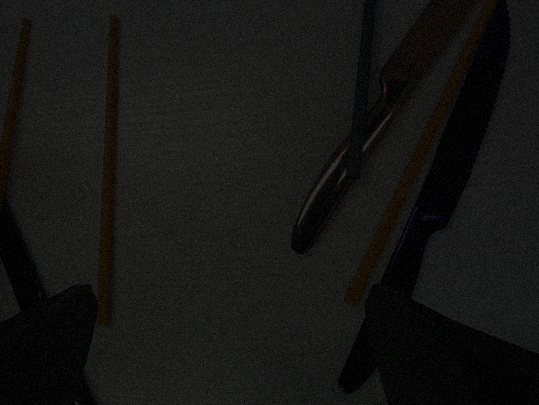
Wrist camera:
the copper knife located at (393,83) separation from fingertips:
15.4 cm.
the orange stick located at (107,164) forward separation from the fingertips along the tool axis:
12.8 cm.
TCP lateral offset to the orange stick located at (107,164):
Left 7.3 cm.
